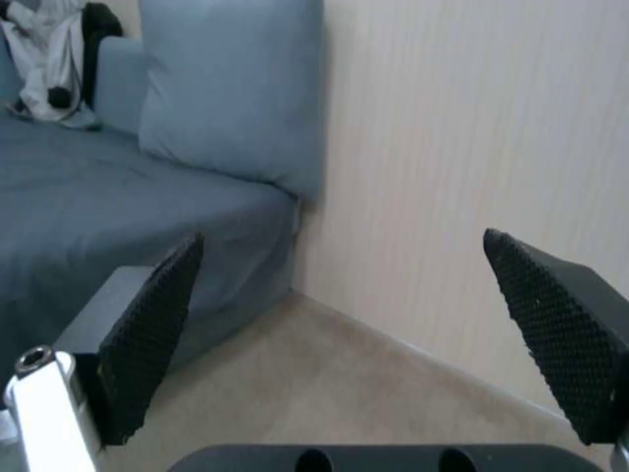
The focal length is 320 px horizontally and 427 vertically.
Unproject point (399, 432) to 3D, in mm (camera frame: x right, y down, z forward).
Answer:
(187, 327, 707)

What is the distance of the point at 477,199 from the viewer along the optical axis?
2.637 ft

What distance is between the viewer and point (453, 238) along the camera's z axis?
851 millimetres

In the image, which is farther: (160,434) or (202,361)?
(202,361)

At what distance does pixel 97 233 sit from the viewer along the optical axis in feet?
1.764

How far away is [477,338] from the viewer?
0.862 m

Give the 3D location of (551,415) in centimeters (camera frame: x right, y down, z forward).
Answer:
(59.8, 34.2, 80.2)

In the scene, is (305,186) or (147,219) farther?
(305,186)

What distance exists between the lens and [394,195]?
91.9 centimetres

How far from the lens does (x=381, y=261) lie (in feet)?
3.203

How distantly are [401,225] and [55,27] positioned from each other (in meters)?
1.596

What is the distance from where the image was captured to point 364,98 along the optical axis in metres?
0.916

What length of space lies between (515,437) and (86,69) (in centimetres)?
178.3

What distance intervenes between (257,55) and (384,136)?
39.9cm

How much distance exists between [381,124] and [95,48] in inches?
48.57

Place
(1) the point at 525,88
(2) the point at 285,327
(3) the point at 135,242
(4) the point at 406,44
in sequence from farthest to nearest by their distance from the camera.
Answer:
(2) the point at 285,327 > (4) the point at 406,44 > (1) the point at 525,88 > (3) the point at 135,242

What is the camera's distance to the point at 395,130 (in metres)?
0.885

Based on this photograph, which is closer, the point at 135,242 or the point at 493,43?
the point at 135,242

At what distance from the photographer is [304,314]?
3.420 feet

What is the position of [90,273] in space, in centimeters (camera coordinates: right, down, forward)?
(-36.2, 4.7, 51.5)

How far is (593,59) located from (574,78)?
0.036 m

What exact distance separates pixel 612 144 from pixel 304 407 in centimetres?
77.1

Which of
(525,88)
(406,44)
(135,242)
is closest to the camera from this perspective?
(135,242)
